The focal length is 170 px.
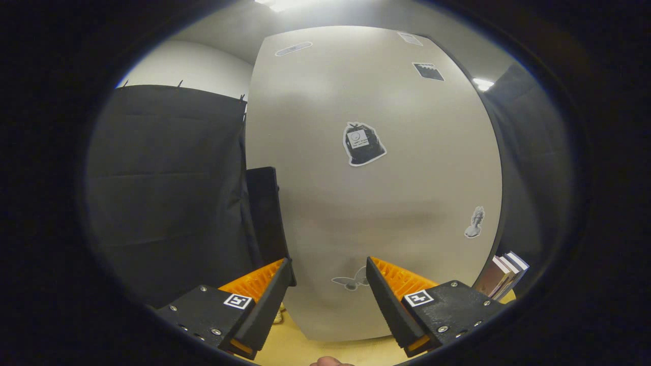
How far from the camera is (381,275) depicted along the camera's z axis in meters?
0.109

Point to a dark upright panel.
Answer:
[264,213]

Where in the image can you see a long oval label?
(293, 48)

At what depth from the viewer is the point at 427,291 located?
0.067 meters

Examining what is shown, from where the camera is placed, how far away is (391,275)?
0.109 meters

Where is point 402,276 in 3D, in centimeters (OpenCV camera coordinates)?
(5.5, 7.5, 10.2)

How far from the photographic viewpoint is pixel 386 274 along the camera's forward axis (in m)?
0.114

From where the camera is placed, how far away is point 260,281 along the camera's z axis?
0.099m

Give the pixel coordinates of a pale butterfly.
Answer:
[351, 281]

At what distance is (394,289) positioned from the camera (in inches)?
3.52

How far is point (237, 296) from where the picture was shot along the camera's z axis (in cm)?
6.7

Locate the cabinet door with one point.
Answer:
(376, 203)

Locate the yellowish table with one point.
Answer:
(305, 351)

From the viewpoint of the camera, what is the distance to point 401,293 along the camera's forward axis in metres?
0.083
